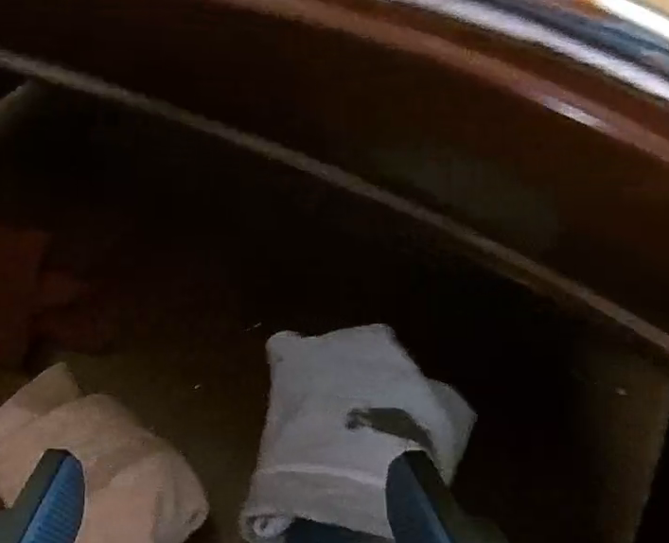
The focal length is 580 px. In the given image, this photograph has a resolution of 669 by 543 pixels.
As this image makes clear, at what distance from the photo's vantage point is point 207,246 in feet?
0.74

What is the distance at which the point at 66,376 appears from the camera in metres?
0.18

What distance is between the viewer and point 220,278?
0.22 m

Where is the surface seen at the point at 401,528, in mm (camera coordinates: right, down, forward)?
(14, 49, 104)

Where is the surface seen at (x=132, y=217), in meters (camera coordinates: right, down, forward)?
(-0.083, -0.023, 0.231)

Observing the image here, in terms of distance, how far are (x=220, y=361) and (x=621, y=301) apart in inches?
5.42

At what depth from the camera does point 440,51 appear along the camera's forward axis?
0.08 meters

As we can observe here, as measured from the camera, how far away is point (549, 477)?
183 mm

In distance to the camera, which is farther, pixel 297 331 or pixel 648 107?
pixel 297 331

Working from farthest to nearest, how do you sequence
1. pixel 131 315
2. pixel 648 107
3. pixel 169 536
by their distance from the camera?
pixel 131 315 > pixel 169 536 > pixel 648 107

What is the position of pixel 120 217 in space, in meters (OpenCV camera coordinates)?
(-0.088, -0.023, 0.230)

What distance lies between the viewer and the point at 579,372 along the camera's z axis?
0.21 meters

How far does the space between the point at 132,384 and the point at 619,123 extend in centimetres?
17.0

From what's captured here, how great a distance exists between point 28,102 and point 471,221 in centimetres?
25.7

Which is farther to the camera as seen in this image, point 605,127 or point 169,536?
point 169,536

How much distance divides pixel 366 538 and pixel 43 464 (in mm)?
100

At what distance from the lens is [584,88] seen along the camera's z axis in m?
0.08

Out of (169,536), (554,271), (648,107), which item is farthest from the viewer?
(169,536)

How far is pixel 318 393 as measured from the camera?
16.5cm

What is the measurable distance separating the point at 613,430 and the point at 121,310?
19.0 cm

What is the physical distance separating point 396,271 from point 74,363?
0.413ft

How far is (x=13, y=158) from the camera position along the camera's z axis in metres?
0.25

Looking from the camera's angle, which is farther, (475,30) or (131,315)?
(131,315)
